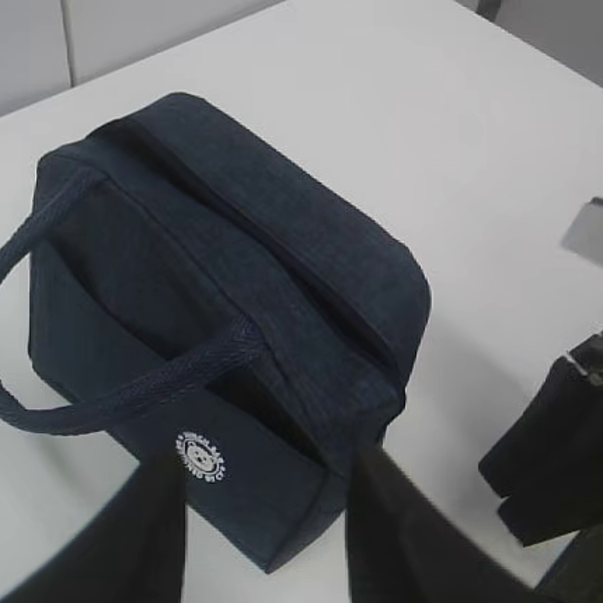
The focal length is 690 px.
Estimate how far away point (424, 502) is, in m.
0.097
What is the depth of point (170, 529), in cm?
10.3
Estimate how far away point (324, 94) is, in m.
0.695
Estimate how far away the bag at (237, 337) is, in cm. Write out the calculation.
True size ≈ 19.5 cm
Edge pixels: (28, 217), (387, 424)
Size in pixels = √((387 − 28)² + (424 − 217)²) = 414 px
Distance = focal length × true size ÷ size in pixels = 690 × 19.5 ÷ 414 = 32.5 cm
